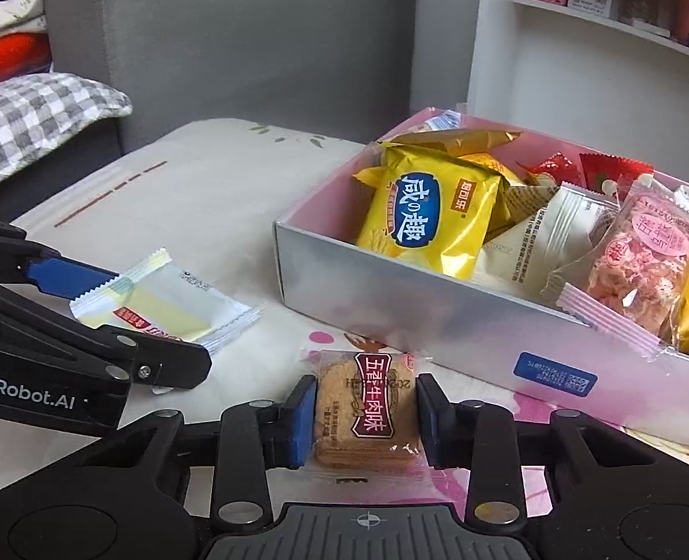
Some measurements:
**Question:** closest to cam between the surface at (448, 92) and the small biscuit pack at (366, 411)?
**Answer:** small biscuit pack at (366, 411)

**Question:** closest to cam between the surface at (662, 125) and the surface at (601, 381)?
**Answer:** surface at (601, 381)

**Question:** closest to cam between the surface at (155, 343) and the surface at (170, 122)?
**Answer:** surface at (155, 343)

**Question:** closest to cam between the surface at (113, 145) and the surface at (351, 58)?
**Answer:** surface at (113, 145)

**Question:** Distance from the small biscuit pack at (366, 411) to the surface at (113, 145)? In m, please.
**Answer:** 0.438

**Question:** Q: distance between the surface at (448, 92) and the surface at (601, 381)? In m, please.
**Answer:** 1.050

